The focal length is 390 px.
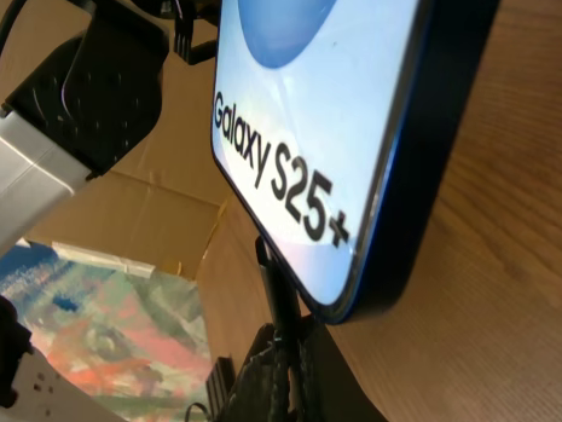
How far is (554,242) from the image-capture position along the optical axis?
0.886 ft

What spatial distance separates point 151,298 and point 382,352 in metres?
0.778

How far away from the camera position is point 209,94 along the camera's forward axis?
33.18 inches

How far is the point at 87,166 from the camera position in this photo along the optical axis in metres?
0.219

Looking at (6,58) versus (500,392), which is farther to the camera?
(6,58)

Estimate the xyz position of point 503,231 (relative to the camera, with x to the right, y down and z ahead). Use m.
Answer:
(0.175, 0.016, 0.306)

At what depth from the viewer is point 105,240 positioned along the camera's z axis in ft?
2.998

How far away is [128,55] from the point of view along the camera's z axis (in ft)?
0.661

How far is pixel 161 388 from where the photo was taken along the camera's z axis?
114.6 centimetres

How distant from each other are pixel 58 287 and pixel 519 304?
97.4cm

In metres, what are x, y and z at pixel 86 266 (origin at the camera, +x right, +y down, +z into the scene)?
(-0.466, 0.133, 0.938)

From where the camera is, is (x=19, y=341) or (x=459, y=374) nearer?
(x=459, y=374)

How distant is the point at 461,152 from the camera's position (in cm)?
36.6

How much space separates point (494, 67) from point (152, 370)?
110.7cm

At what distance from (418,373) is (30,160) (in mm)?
326

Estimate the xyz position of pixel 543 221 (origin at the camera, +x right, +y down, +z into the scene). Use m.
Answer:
(0.189, 0.008, 0.280)

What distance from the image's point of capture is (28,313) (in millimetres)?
947

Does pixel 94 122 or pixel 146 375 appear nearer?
pixel 94 122

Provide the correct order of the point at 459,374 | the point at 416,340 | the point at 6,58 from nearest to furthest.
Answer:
1. the point at 459,374
2. the point at 416,340
3. the point at 6,58

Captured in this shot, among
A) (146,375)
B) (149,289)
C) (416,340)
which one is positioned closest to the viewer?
(416,340)

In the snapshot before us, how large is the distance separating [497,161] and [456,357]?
6.50 inches

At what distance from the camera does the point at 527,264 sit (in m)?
0.281

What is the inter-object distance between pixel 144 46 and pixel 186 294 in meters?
0.903
